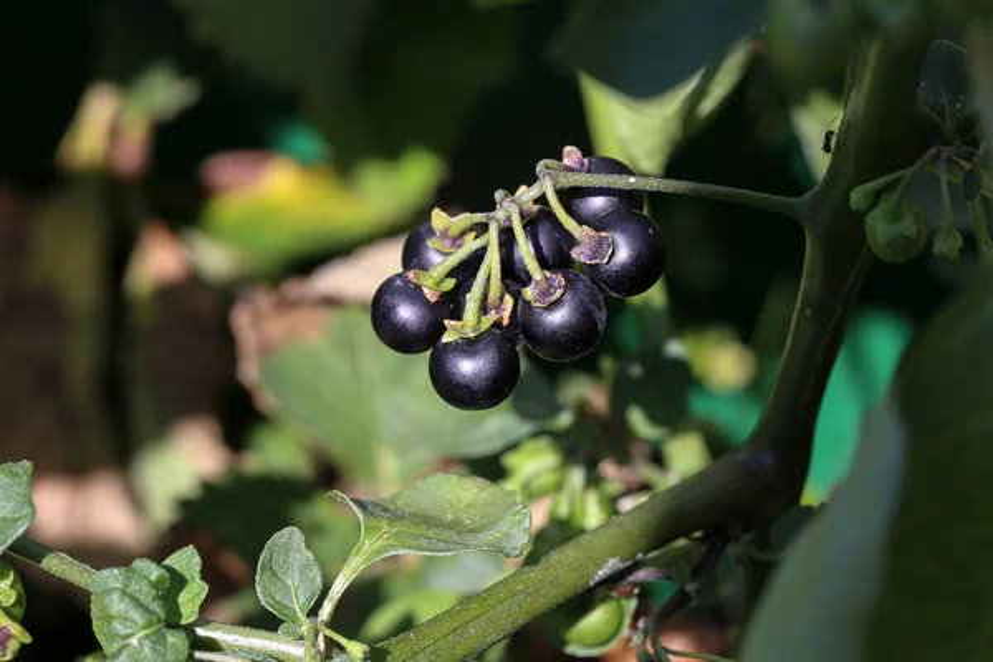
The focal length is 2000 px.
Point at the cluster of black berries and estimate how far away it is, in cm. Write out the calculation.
Pixel: (532, 303)
Edges: (406, 353), (654, 224)
Size in the image = √((654 − 406)² + (353 − 224)²) = 280 px
Actual size ≈ 2.6 cm
Depth = focal length × actual size / size in the image = 2000 × 2.6 / 280 = 18.6 cm
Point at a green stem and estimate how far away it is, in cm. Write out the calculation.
Pixel: (681, 189)
Edges: (545, 176), (800, 206)
Size in the image = √((800 − 545)² + (206 − 176)²) = 257 px
Actual size ≈ 2.3 cm
Depth = focal length × actual size / size in the image = 2000 × 2.3 / 257 = 17.9 cm
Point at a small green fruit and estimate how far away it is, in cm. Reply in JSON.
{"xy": [896, 229], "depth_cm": 16.5}
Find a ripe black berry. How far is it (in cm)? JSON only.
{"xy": [565, 320], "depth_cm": 18.1}
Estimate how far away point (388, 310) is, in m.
0.19
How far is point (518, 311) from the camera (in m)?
0.19
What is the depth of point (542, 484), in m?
0.24
